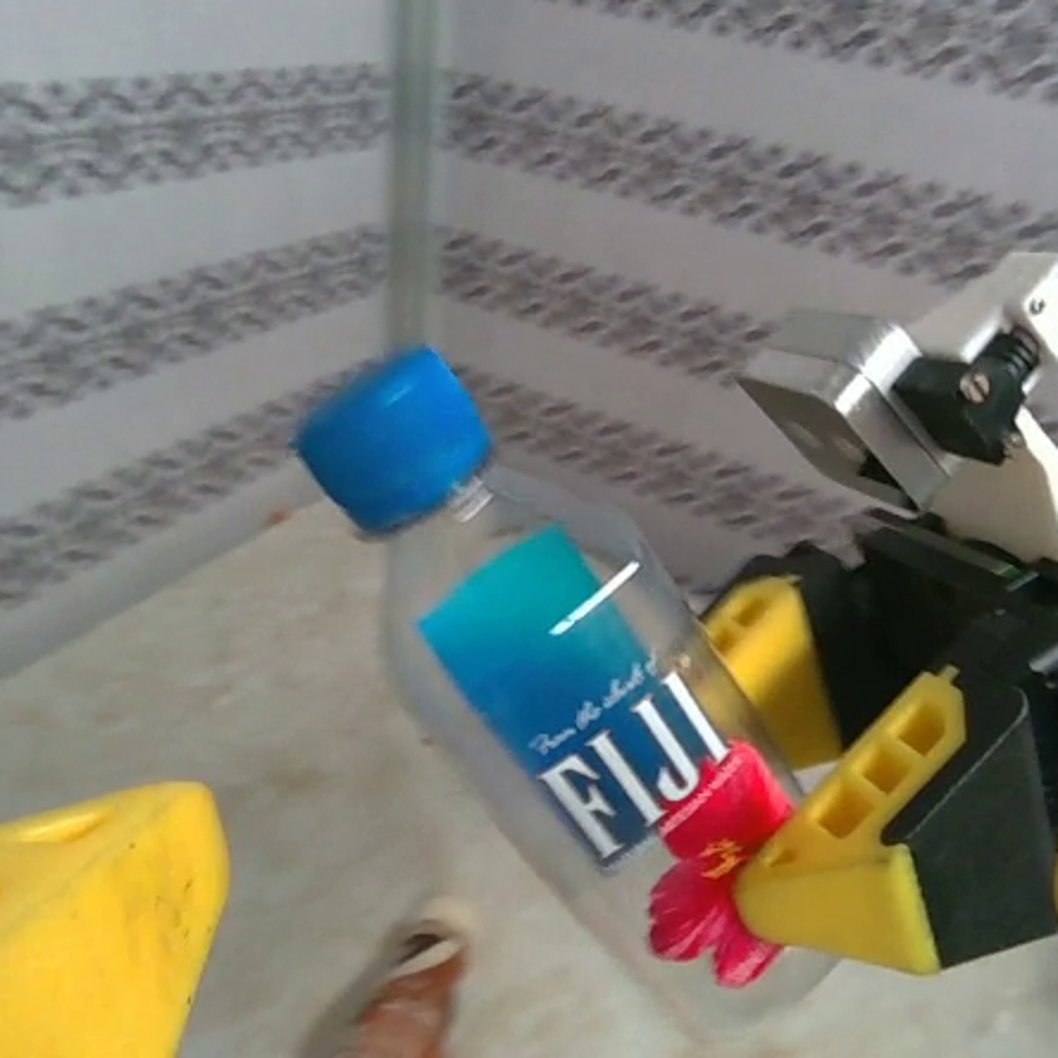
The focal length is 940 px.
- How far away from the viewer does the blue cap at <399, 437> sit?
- Roughly 155 mm from the viewpoint.
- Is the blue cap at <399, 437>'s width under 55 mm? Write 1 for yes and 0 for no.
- 1
